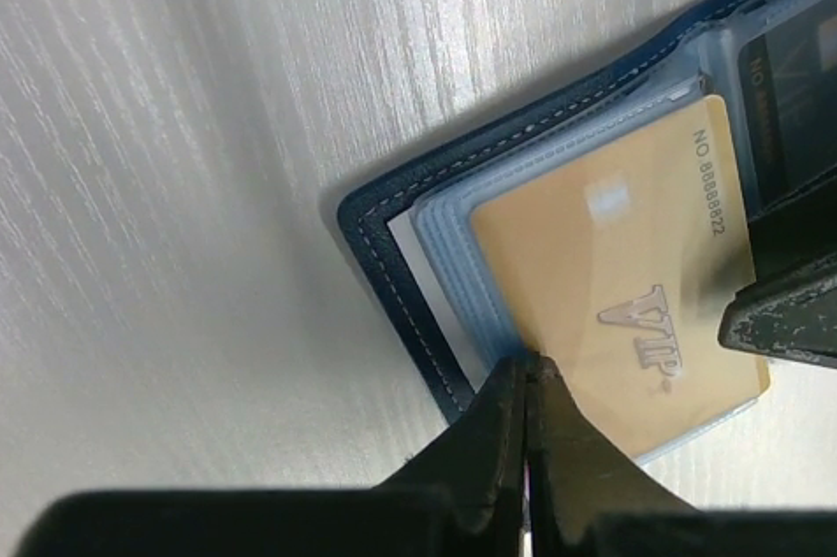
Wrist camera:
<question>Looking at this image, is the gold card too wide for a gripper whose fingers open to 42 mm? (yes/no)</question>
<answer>Yes</answer>
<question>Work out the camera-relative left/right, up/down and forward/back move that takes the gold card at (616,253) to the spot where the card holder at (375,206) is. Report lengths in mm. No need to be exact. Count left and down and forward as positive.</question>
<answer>(45, -8, -16)</answer>
